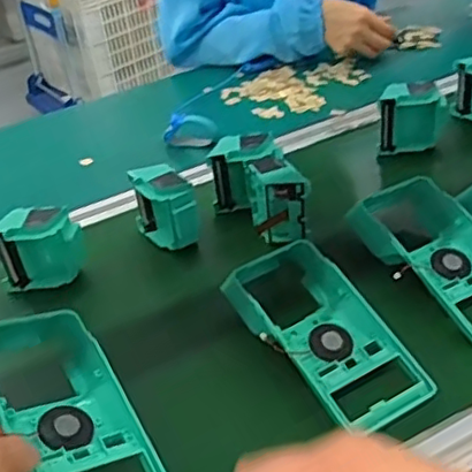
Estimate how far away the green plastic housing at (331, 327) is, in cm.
54.5
